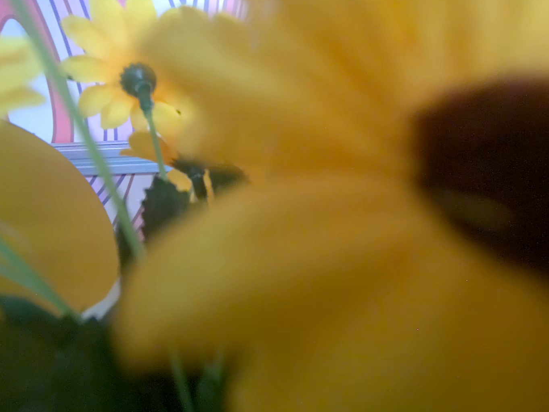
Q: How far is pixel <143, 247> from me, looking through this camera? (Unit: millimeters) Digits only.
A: 67
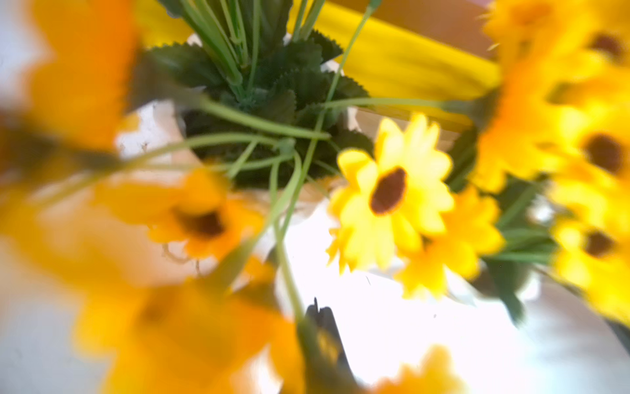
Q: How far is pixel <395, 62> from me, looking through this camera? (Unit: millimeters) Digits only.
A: 237
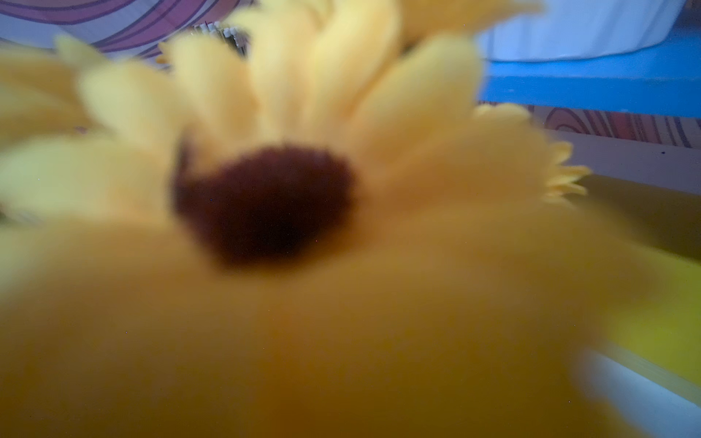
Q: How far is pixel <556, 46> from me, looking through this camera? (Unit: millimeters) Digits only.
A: 123
